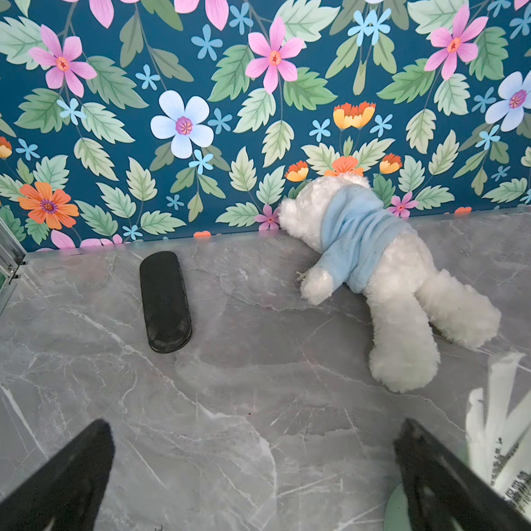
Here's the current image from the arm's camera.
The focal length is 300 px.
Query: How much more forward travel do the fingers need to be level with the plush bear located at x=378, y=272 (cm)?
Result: Looks like 26.5 centimeters.
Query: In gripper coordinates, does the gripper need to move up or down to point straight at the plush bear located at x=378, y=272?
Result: Go down.
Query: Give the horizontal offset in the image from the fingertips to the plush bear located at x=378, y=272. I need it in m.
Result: 0.148 meters to the right or so.
